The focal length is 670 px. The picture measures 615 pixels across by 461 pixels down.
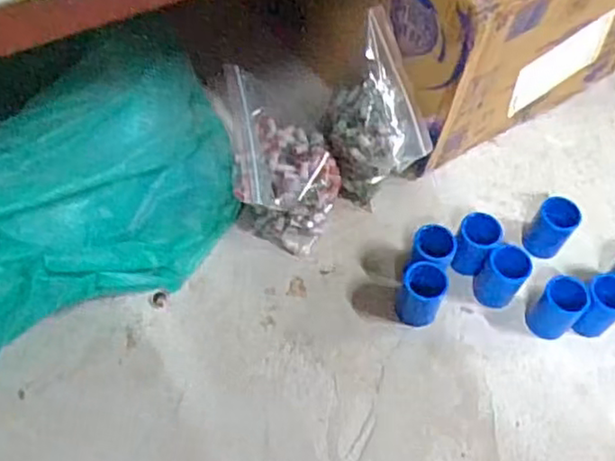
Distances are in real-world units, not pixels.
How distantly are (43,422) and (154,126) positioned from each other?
0.261m

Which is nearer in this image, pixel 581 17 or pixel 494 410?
pixel 494 410

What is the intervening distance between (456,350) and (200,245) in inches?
9.91

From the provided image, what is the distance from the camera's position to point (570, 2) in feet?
1.942

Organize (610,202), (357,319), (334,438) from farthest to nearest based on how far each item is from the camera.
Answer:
1. (610,202)
2. (357,319)
3. (334,438)

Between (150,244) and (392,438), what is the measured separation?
266mm

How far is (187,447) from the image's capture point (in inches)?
21.57

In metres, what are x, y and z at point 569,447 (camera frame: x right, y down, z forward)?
(0.220, 0.182, 0.564)

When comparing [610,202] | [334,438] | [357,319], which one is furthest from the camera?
[610,202]

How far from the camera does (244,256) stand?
24.90 inches

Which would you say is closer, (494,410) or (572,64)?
(494,410)

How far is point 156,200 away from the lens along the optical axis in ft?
1.959

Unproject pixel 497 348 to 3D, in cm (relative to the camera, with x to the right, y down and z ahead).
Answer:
(17.1, 10.6, 60.6)

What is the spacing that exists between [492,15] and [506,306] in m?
0.264

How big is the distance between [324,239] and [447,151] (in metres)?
0.161

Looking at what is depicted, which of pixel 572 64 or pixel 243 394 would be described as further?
pixel 572 64

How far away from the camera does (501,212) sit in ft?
2.232

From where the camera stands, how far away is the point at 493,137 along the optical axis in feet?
2.394

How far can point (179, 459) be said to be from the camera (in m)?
0.542

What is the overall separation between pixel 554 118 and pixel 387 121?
9.96 inches

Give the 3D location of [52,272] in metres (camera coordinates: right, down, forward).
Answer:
(-0.201, 0.033, 0.533)

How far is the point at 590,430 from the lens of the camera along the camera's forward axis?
22.57 inches

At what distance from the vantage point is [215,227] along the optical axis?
63.2 centimetres
